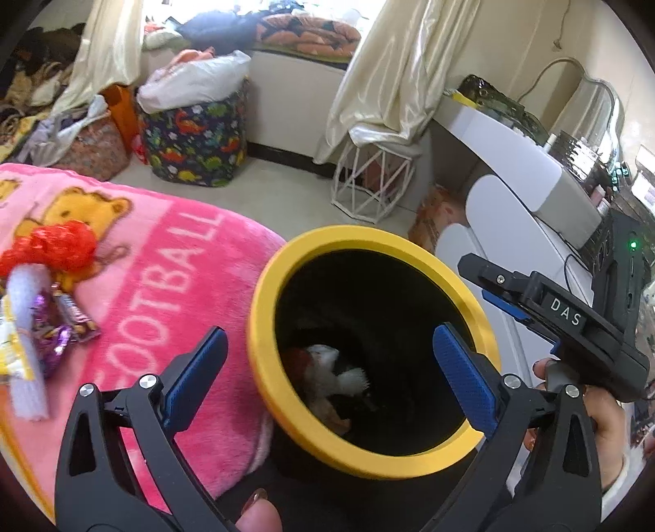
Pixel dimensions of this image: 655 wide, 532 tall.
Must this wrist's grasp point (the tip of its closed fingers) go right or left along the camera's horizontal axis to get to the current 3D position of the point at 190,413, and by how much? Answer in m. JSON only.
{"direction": "left", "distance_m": 0.048}

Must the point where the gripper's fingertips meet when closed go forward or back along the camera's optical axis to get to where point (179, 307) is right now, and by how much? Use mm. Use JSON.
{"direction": "forward", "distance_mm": 60}

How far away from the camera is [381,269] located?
320mm

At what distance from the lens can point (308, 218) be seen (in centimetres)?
114.6

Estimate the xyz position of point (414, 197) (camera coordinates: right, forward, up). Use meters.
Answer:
(0.522, 1.424, 0.380)

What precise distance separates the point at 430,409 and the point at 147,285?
0.351 metres

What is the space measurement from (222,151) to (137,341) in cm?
102.9

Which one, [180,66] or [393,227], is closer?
[180,66]

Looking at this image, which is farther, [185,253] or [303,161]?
[303,161]

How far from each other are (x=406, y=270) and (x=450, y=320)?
90mm

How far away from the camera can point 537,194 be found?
0.410m

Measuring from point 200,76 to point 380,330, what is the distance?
40.13 inches

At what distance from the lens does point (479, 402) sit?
0.064 meters

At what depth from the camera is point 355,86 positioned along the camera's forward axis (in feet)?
3.117

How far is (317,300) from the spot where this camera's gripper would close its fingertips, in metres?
0.197

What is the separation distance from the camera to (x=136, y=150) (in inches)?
41.60

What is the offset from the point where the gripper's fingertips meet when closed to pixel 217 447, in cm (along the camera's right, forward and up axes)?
(-8.3, 0.8, -10.7)

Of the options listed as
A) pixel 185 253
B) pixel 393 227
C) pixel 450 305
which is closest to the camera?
pixel 185 253

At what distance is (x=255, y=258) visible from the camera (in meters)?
0.271

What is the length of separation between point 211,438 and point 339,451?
0.097 metres

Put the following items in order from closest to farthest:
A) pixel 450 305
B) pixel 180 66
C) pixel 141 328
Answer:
pixel 141 328 → pixel 450 305 → pixel 180 66

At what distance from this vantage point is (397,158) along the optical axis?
1056 millimetres

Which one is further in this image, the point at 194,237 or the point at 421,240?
the point at 421,240

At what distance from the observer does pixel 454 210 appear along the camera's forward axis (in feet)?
3.177

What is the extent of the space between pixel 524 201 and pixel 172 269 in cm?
67.8

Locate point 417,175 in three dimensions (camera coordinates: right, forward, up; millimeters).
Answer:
(513, 1316, 485)

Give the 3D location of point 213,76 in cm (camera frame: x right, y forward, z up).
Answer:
(-43.2, 69.9, 70.1)
